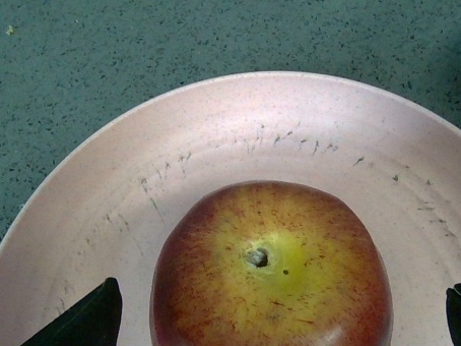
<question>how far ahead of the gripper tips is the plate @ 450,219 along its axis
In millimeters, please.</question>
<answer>71</answer>
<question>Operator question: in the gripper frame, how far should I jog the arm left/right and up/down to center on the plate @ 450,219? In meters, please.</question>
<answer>right 0.081, down 0.021</answer>
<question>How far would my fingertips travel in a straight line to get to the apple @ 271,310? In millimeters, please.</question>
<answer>6</answer>
